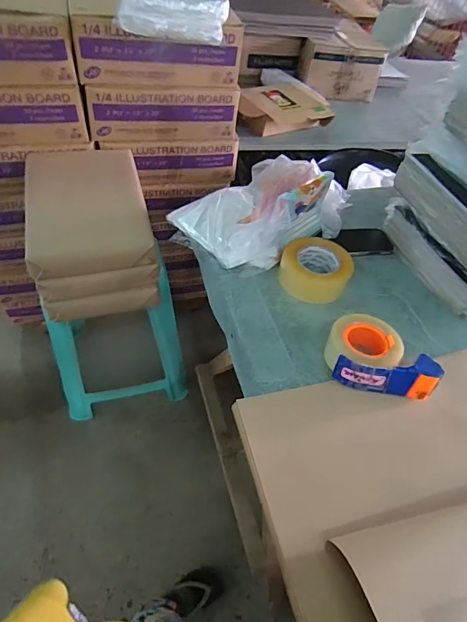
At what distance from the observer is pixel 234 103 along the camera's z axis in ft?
3.618

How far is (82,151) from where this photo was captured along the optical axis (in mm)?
1068

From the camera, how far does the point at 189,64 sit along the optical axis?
99.8 cm

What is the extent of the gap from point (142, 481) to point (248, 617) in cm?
51.4

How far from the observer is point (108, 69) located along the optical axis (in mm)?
973

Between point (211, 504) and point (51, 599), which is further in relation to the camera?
point (211, 504)

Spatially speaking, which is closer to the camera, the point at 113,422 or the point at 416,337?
the point at 416,337

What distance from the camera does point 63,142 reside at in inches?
41.02

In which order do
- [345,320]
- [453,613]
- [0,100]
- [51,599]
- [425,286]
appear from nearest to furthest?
1. [51,599]
2. [453,613]
3. [345,320]
4. [425,286]
5. [0,100]

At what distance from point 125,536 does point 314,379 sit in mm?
989

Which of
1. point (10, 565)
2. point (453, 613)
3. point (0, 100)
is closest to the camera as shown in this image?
point (453, 613)

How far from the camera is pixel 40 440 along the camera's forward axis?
134.5 centimetres

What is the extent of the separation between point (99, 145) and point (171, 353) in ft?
2.229

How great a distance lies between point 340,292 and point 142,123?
754mm

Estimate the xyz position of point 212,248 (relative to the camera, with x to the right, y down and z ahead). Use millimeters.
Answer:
(-41, -122, 754)

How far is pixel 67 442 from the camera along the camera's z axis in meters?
1.351

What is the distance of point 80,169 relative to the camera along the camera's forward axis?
1.078 metres

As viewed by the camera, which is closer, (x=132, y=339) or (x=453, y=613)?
(x=453, y=613)

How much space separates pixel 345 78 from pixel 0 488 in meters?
2.039

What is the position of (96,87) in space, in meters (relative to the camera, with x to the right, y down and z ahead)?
(-0.349, -0.572, 0.993)

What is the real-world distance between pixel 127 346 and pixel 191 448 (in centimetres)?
42.4

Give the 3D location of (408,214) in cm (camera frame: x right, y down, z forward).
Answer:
(37.0, -20.3, 80.6)

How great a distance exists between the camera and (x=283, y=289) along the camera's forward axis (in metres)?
0.723
